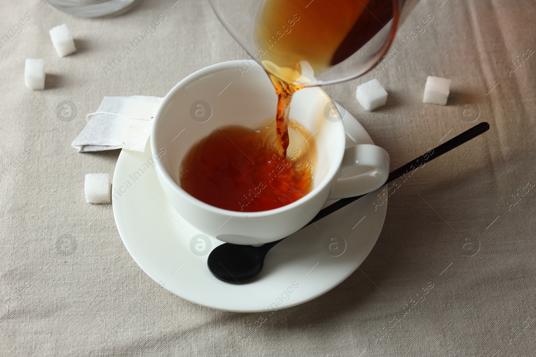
Q: Let me know the depth of the tea bag at (119, 124).
A: 14.8 in
Q: Let me know the depth of the white saucer at (281, 264).
A: 12.8 in
Q: Let me know the depth of the black spoon at (254, 256).
A: 12.7 in
Q: Let me know the depth of the sugar cube at (371, 95).
A: 16.0 in
Q: Let me know the depth of the surface at (196, 89).
A: 13.0 in
Q: Let me know the depth of the surface at (277, 32).
A: 11.8 in
